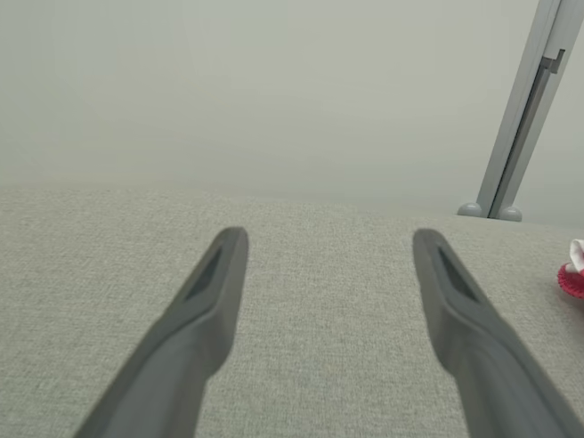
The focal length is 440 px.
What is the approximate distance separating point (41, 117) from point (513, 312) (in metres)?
0.768

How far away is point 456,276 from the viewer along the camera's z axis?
0.086m

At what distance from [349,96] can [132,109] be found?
1.136 feet

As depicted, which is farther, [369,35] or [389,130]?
[389,130]

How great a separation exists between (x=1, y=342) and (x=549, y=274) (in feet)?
1.240

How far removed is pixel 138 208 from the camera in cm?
41.4

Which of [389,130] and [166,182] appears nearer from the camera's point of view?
[389,130]

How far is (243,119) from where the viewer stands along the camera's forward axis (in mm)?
706

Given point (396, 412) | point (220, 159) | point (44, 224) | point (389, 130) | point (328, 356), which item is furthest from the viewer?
point (220, 159)

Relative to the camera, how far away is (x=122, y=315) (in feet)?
0.926

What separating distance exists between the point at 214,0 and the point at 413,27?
284 millimetres

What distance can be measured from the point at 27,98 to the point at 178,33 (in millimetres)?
285

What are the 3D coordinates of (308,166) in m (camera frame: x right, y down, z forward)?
(0.029, -0.089, 0.728)

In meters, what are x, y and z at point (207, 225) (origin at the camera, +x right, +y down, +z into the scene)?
(-0.070, 0.005, 0.386)

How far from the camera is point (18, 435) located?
0.213 m

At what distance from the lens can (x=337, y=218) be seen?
0.411 m

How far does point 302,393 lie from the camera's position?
0.233 metres

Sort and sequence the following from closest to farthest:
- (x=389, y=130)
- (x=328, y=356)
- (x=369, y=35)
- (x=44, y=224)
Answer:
(x=328, y=356) → (x=44, y=224) → (x=369, y=35) → (x=389, y=130)

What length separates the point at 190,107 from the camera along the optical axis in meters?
0.710

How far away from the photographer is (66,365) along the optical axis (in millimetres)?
249

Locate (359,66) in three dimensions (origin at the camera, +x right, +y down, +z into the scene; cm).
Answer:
(10.0, -22.7, 63.7)

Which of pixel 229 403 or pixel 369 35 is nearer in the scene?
pixel 229 403

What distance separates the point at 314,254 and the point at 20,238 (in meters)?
0.228
